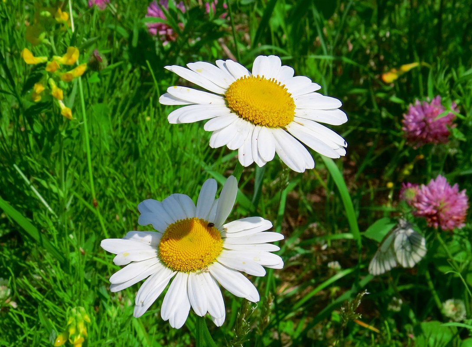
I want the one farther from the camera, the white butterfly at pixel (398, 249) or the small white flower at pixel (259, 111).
white butterfly
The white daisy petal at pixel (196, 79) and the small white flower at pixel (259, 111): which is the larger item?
small white flower
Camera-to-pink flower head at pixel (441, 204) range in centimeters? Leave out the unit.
25.6
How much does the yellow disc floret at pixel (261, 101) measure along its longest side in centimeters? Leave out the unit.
1.8
